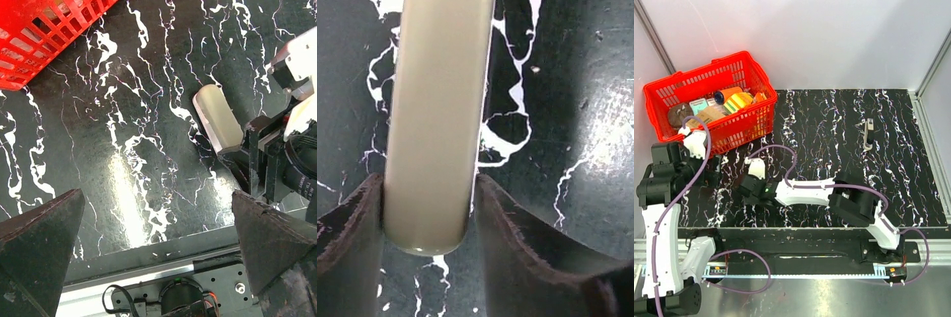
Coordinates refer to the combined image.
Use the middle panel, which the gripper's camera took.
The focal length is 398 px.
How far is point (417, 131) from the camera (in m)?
0.13
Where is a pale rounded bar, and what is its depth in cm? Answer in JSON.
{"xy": [442, 61], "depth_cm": 12.9}
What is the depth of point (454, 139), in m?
0.13
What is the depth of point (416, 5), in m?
0.13
